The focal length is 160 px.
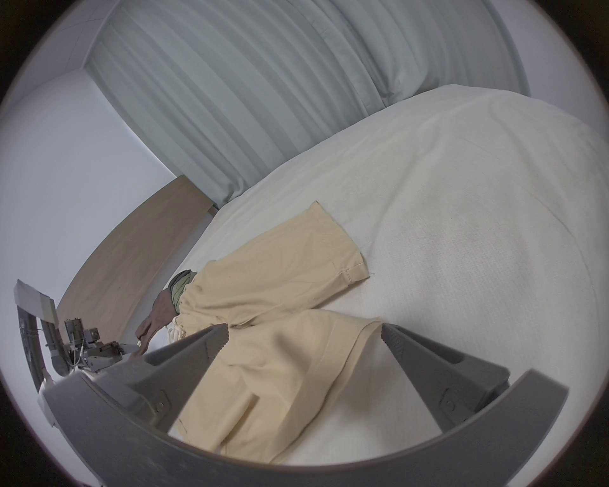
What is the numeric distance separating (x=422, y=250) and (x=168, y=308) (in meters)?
0.642

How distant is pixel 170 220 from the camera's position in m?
0.965

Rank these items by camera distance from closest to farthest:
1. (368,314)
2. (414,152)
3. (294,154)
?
(368,314) → (414,152) → (294,154)

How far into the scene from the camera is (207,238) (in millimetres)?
829

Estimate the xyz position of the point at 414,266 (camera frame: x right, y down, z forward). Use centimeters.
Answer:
(10.3, 1.9, 13.4)

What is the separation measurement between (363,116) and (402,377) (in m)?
1.172

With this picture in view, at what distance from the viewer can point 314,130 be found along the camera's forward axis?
2.963 ft

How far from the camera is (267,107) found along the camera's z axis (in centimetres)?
81.3

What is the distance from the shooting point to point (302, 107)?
808 millimetres

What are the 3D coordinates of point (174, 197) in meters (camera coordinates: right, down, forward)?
(-0.983, -0.362, 1.030)

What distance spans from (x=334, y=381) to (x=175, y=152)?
62.12 inches

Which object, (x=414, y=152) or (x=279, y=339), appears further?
(x=414, y=152)

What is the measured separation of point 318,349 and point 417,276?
106 millimetres

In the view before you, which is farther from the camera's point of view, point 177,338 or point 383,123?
point 383,123

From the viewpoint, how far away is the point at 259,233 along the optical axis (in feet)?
1.385

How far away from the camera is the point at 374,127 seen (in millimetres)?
528

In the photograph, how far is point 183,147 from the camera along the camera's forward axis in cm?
96.6

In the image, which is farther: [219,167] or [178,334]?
[219,167]

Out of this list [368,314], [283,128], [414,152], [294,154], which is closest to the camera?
[368,314]

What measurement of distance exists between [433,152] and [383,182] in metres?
0.120

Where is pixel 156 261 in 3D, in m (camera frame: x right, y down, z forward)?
(-0.913, 0.103, 0.808)

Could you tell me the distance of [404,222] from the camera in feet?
0.565

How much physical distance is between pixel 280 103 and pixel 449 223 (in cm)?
110.4
